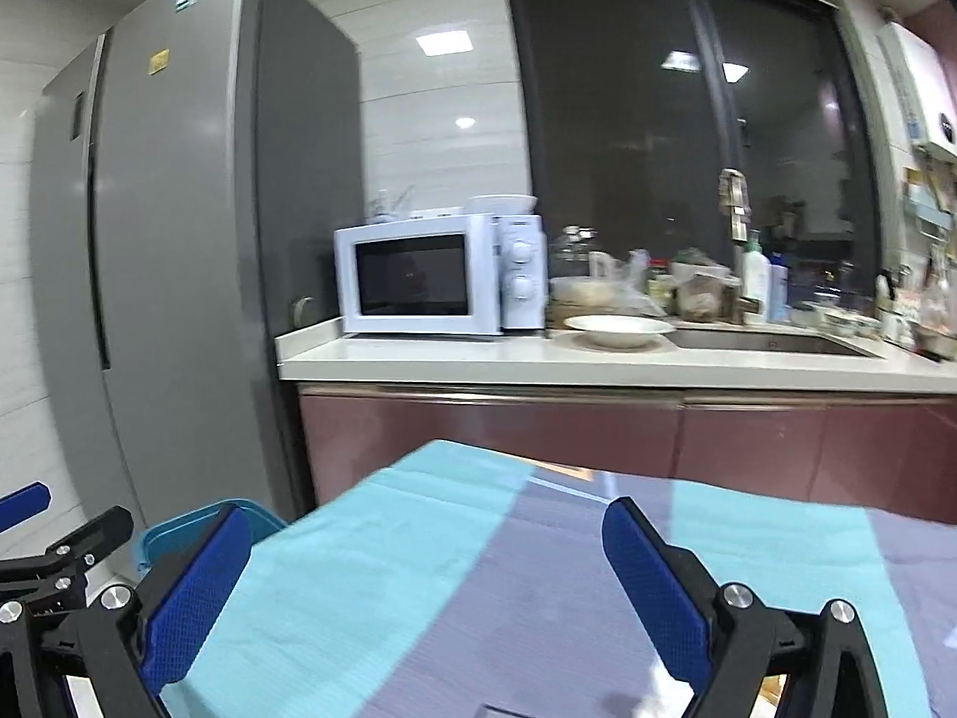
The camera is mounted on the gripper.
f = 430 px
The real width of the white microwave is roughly 23.8 centimetres.
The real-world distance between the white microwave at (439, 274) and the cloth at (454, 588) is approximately 66.7 centimetres.
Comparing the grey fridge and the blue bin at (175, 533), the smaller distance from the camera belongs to the blue bin.
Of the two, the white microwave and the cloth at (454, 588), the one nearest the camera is the cloth.
